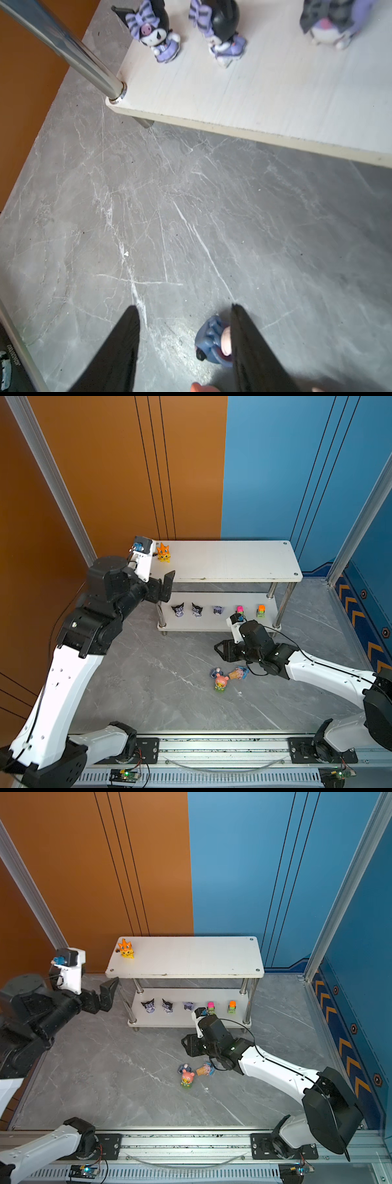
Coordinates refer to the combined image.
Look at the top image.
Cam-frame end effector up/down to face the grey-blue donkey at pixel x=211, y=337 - down
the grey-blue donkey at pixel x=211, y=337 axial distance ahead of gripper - 51 mm
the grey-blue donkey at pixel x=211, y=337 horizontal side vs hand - right
